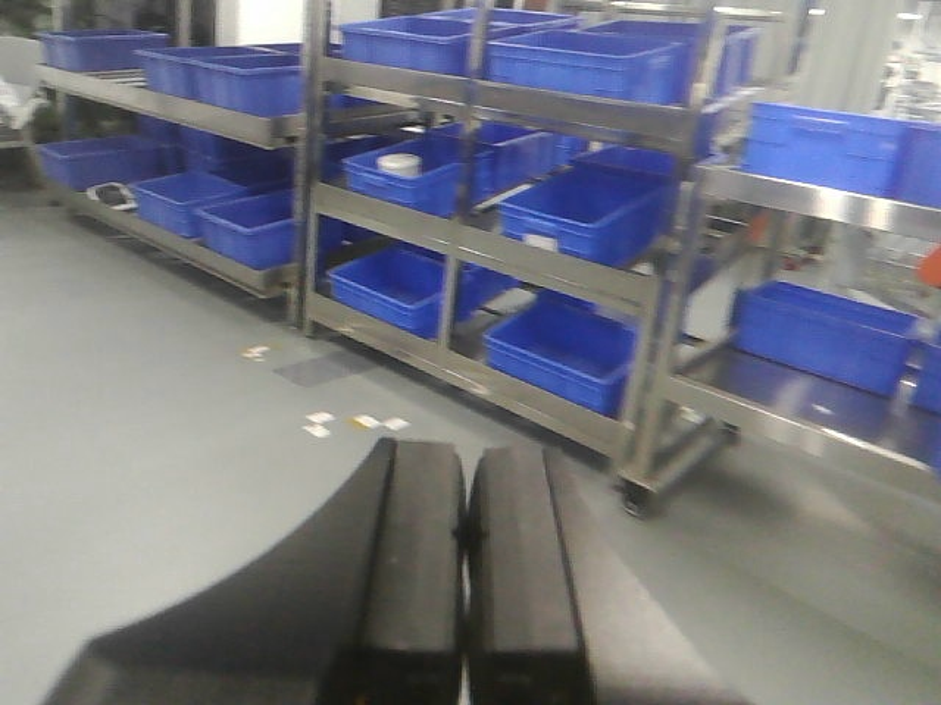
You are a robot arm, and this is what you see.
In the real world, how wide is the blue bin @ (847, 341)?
22 centimetres
